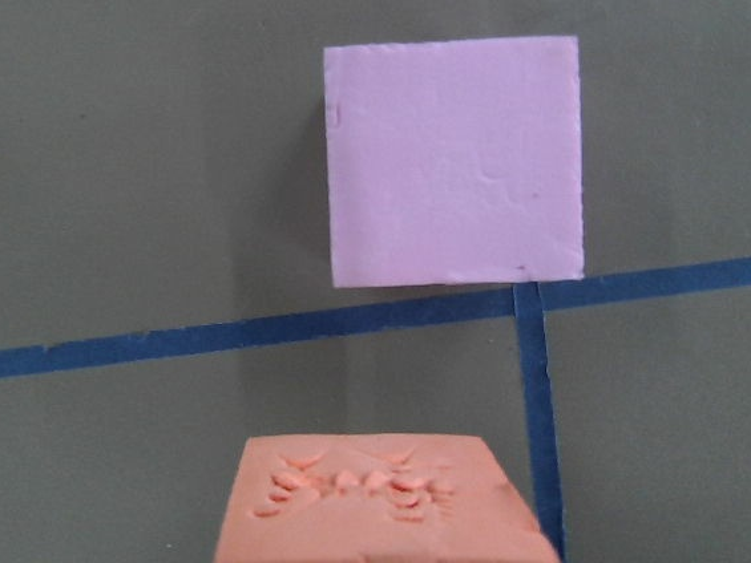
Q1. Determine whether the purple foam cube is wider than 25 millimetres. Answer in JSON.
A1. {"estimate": true}

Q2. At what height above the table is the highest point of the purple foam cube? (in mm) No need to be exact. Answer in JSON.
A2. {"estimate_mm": 60}

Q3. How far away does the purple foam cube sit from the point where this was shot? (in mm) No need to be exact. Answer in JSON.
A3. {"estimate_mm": 151}

